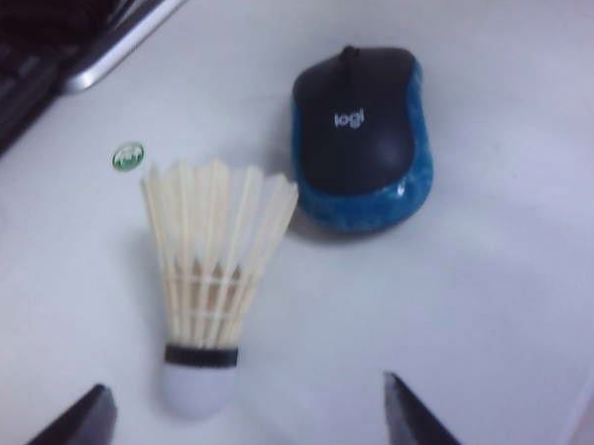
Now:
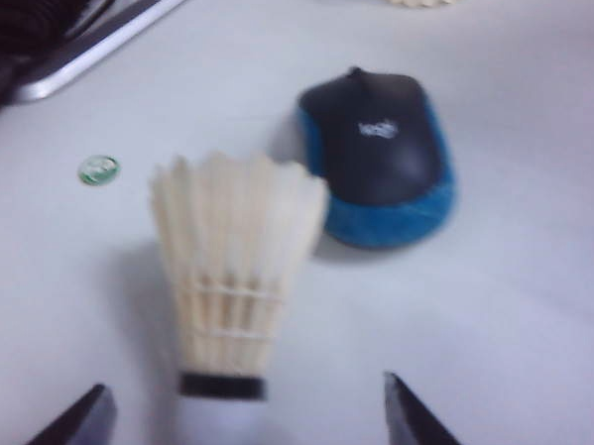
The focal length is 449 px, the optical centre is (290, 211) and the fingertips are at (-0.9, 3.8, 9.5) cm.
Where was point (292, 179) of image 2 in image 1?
[250, 181]
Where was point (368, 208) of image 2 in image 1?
[340, 198]
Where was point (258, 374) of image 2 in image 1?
[224, 347]
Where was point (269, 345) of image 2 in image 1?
[237, 322]
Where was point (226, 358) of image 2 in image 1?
[194, 334]
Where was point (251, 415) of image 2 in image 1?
[219, 381]
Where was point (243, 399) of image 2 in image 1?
[213, 367]
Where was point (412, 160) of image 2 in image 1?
[385, 147]
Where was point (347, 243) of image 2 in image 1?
[329, 227]
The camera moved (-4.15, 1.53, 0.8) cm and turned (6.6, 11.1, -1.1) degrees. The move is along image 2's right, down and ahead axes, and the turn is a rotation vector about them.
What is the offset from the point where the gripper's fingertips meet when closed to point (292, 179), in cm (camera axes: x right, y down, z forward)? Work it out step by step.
Same point in image 1: (250, 181)
Lens distortion: small
Without the rotation = (250, 181) rotated by (-6.6, -11.1, 1.1) degrees = (160, 231)
Shift in x = 160 - 292 = -132 px
Pixels from centre = 160 - 290 = -130 px
Depth = (focal length * move right - pixels from centre * move ahead) / shift = (449 * (-4.15) - (-130) * 0.8) / (-132) = (-1863.35 - (-104)) / (-132) = -1759.35 / (-132) = 13.3 cm
Right of the camera = (x - centre x) * depth / focal length = (292 - 290) * 13.3 / 449 = 0.1 cm
Down from the camera = (y - centre y) * depth / focal length = (179 - 211) * 13.3 / 449 = -0.9 cm
From the fingertips = (right, down, depth) - fingertips = (0.1, -0.9, 13.3) - (-0.9, 3.8, 9.5) = (1.0, -4.7, 3.8) cm
Would closing now pinch that exact spot? no
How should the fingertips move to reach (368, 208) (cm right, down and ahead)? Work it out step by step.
Same point in image 1: (340, 198)
Lens distortion: small
Without the rotation = (340, 198) rotated by (-6.6, -11.1, 1.1) degrees = (252, 250)
Shift in x = 252 - 368 = -116 px
Pixels from centre = 252 - 290 = -38 px
Depth = (focal length * move right - pixels from centre * move ahead) / shift = (449 * (-4.15) - (-38) * 0.8) / (-116) = (-1863.35 - (-30.4)) / (-116) = -1832.95 / (-116) = 15.8 cm
Right of the camera = (x - centre x) * depth / focal length = (368 - 290) * 15.8 / 449 = 2.7 cm
Down from the camera = (y - centre y) * depth / focal length = (208 - 211) * 15.8 / 449 = -0.1 cm
From the fingertips = (right, down, depth) - fingertips = (2.7, -0.1, 15.8) - (-0.9, 3.8, 9.5) = (3.6, -3.9, 6.3) cm
Would closing now pinch that exact spot? no
